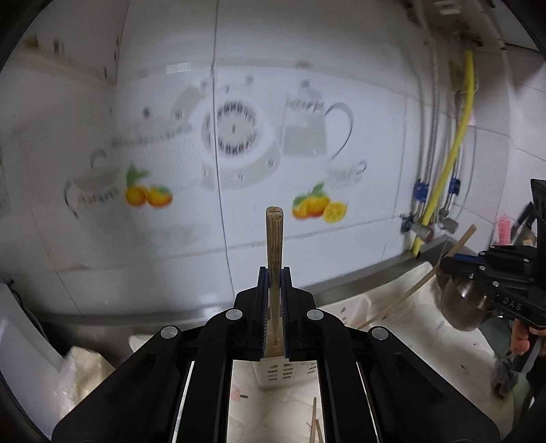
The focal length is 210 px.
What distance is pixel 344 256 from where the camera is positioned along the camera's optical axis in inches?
14.98

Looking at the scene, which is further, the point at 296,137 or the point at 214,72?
the point at 296,137

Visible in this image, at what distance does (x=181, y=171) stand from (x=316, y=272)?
28.2cm

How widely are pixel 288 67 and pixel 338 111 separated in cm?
9.3

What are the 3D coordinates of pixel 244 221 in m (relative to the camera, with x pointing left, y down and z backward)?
(0.042, 0.002, -0.286)

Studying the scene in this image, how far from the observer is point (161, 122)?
0.648ft

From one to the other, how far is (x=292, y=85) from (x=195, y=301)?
0.355 metres

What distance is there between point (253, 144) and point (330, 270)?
26.9cm

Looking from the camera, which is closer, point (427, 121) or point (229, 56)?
point (229, 56)

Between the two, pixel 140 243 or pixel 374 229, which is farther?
pixel 374 229

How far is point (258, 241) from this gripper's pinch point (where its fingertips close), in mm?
177

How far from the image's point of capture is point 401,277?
0.444 m

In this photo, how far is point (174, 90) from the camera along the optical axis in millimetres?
187

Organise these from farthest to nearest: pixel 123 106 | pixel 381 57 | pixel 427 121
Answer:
pixel 427 121 > pixel 381 57 > pixel 123 106

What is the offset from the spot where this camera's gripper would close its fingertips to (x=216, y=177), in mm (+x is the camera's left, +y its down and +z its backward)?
(72, -88, -118)

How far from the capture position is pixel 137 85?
16.6 cm

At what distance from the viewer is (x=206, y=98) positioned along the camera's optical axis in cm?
20.4

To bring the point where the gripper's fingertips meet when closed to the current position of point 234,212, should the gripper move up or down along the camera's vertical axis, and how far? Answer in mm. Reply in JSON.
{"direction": "up", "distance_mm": 46}

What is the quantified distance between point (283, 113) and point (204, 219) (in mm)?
170

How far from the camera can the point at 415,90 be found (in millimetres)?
282

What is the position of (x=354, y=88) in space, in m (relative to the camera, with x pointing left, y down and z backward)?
(-0.117, -0.196, -0.251)

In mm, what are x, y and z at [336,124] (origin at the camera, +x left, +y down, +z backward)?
(-87, -137, -268)

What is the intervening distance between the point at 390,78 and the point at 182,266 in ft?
1.495

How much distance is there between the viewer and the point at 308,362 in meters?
0.239

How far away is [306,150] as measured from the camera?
27.1 cm

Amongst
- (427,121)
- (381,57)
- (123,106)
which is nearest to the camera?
(123,106)

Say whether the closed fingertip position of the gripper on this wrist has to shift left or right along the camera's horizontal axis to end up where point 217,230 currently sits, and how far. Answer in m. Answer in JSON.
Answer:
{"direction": "left", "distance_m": 0.078}
